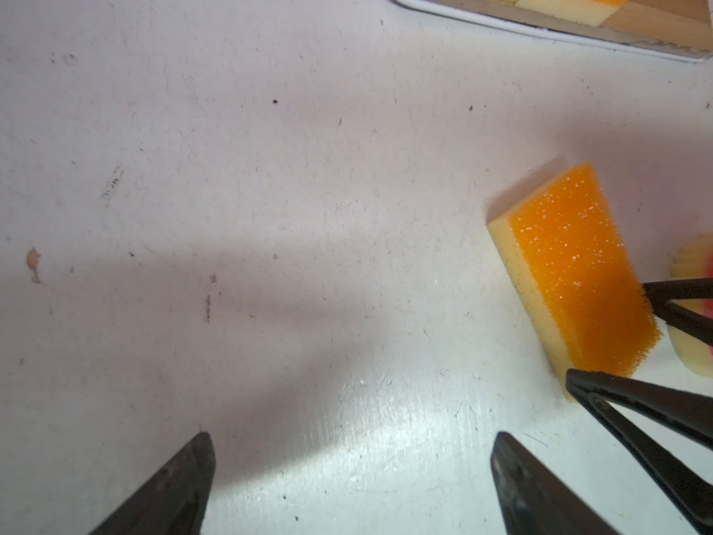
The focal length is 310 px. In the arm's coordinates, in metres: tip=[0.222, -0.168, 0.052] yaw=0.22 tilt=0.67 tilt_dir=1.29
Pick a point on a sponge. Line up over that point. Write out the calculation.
Sponge: pixel (555, 236)
Where the gripper would land: (312, 412)
Offset right in the picture ~ 0.129 m
Offset up in the picture ~ 0.078 m
Picture right, in the arm's axes = (cos(yaw), sin(yaw)) = (cos(0.22), sin(0.22)) = (0.976, 0.218)
Picture up, in the arm's axes = (-sin(yaw), cos(yaw)) = (-0.218, 0.976)
Move = offset right * picture right + offset up * picture up = 0.129 * (0.976, 0.218) + 0.078 * (-0.218, 0.976) = (0.109, 0.104) m
Target = tip + move = (0.222, -0.168) + (0.109, 0.104) = (0.331, -0.064) m
Length of the move = sqrt(0.109**2 + 0.104**2) = 0.151 m
Already lined up (within 0.02 m)? 0.151 >= 0.02, so no
